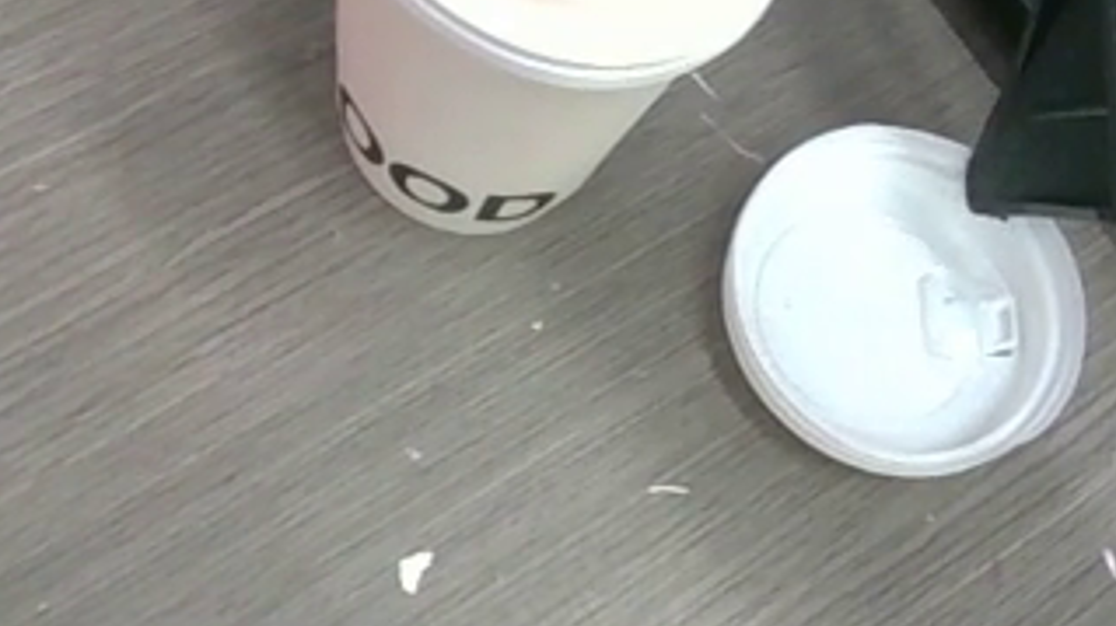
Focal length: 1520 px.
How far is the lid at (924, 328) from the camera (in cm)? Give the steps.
Physical span ~ 9.4 cm
Opposite edges: (757, 191), (1043, 427)
Span in pixels = sqrt((1043 - 757)**2 + (427 - 191)**2) = 371 px
Distance from the camera = focal length * physical span / span in pixels = 1520 * 9.4 / 371 = 38.5 cm
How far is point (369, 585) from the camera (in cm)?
34.1
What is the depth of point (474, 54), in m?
0.267
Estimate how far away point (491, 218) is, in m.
0.355
